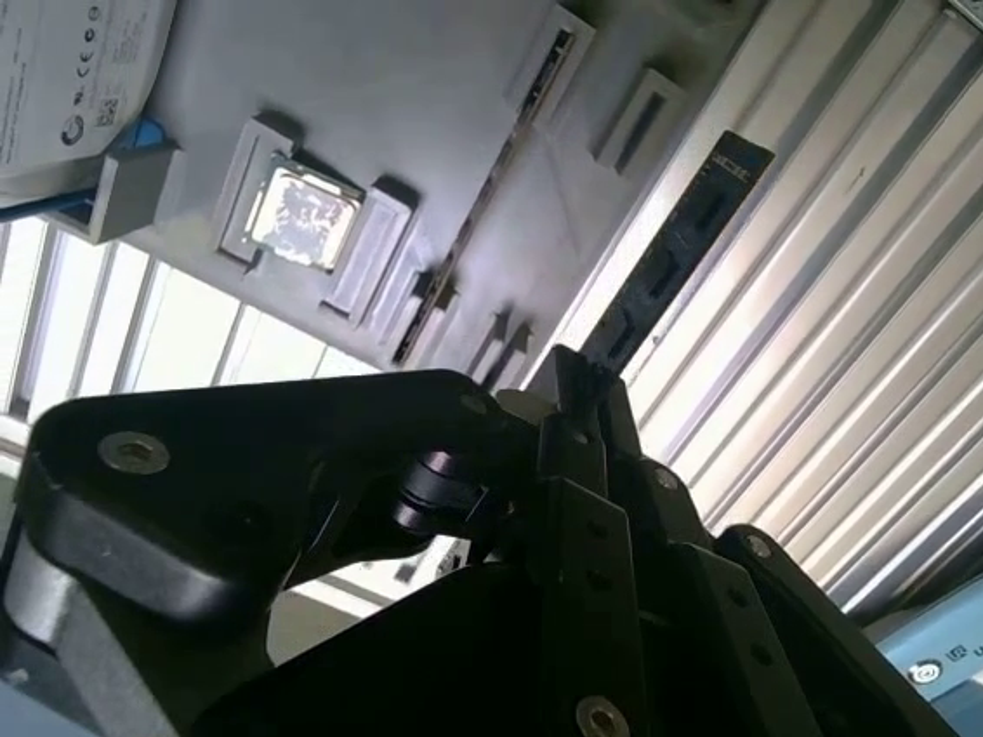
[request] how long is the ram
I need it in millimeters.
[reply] 53
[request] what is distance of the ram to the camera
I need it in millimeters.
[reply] 136
